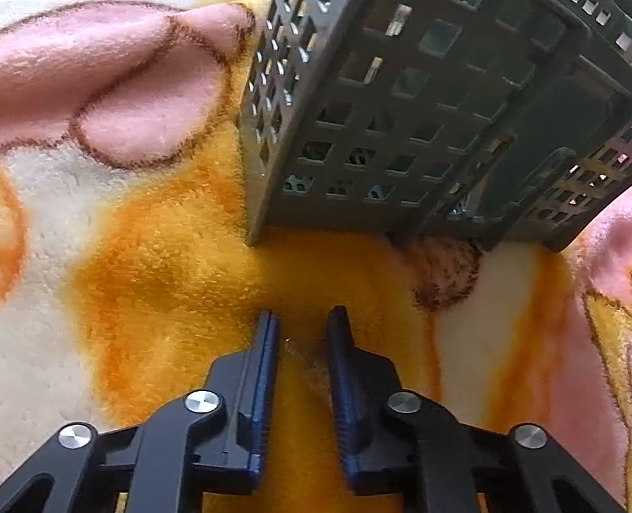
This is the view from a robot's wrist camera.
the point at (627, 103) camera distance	4.1 in.
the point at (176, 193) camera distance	5.2 in.
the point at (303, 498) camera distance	3.8 in.
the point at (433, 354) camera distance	5.4 in.
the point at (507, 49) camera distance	3.3 in.
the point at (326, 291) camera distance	5.3 in.
